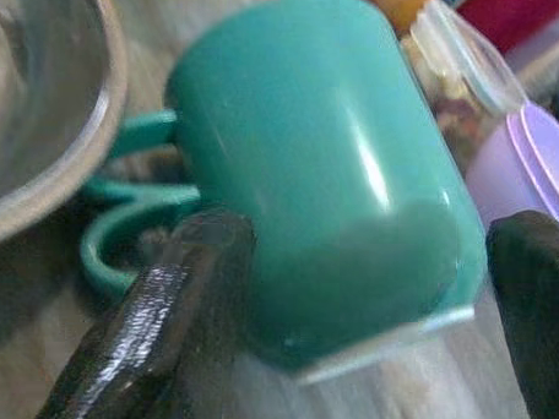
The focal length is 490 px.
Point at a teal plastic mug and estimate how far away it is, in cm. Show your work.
Pixel: (303, 129)
Endpoints: (202, 37), (325, 355)
Size in pixels = √((325 − 202)² + (355 − 37)²) = 341 px
Physical size ≈ 9.1 cm
Distance = focal length × physical size / size in pixels = 490 × 9.1 / 341 = 13.1 cm
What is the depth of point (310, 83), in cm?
12.9
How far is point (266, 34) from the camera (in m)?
0.132
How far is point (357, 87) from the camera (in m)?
0.132
